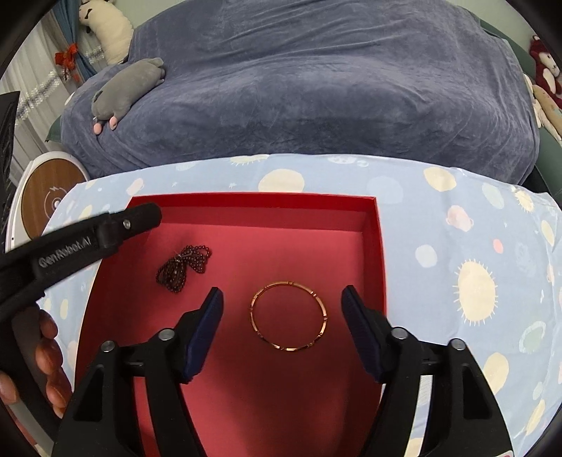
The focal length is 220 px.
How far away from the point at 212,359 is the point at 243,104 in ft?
2.116

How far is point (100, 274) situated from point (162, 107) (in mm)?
722

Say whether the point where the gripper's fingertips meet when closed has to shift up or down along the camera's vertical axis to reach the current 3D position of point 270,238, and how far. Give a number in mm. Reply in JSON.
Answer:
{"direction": "up", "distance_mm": 35}

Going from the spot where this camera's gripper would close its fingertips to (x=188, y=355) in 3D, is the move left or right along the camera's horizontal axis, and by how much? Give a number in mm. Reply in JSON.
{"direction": "left", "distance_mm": 34}

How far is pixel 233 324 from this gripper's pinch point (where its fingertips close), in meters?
0.064

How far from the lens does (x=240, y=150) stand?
0.682m

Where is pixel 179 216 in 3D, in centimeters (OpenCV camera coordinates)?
(-10.9, -2.2, 21.2)

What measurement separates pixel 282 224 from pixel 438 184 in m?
0.198

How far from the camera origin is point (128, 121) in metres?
0.632

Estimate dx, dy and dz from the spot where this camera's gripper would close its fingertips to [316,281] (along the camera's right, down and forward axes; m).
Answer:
(0.027, 0.000, 0.045)

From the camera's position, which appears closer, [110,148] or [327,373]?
[327,373]

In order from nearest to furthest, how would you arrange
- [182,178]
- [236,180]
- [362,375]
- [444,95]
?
[362,375], [236,180], [182,178], [444,95]

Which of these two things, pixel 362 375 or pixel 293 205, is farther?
pixel 293 205

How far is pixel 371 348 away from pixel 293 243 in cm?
13.4

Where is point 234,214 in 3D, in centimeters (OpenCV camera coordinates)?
(-4.4, -2.0, 19.6)

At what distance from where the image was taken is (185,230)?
21.8 centimetres

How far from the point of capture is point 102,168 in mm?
747

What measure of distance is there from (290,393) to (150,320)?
144mm

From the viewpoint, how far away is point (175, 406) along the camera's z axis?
0.039 m

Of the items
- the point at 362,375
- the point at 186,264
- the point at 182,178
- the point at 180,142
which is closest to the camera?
the point at 362,375

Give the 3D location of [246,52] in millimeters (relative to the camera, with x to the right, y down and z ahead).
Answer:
(-153, -801, 685)

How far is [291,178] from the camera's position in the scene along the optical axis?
0.788ft

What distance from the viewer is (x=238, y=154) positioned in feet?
2.280

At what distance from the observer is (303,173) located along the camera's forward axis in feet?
0.793

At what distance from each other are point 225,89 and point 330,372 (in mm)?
743

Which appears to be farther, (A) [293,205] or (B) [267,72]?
(B) [267,72]

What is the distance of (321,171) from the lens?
0.241 metres
